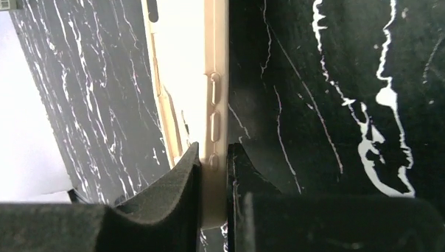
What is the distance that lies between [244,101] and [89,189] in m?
0.496

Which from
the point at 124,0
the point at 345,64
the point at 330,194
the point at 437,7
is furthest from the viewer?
the point at 124,0

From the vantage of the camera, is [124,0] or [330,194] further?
[124,0]

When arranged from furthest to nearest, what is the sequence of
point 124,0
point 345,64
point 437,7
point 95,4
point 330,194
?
point 95,4 → point 124,0 → point 330,194 → point 345,64 → point 437,7

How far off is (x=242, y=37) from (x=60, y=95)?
17.26 inches

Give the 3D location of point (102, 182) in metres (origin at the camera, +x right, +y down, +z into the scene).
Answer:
(-0.176, 0.082, 0.478)

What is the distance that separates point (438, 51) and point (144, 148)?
0.253m

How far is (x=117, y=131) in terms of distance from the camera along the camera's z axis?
342 millimetres

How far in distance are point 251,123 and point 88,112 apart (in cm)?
30.5

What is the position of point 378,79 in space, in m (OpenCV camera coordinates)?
(0.053, -0.016, 0.107)

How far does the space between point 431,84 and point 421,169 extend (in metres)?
0.030

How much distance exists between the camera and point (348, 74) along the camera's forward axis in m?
0.114

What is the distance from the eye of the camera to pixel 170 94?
20.3 cm

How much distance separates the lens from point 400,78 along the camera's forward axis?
10.1 centimetres

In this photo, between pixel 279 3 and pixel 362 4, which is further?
pixel 279 3

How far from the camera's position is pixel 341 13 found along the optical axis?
0.356 ft

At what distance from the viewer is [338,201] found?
0.034 metres

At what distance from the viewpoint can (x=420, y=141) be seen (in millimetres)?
103

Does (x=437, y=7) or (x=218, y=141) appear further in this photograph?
(x=218, y=141)

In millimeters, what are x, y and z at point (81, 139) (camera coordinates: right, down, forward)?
(-214, 19, 493)

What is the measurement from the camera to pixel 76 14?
0.324 m

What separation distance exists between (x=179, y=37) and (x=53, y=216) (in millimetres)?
149

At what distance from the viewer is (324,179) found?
5.53 inches
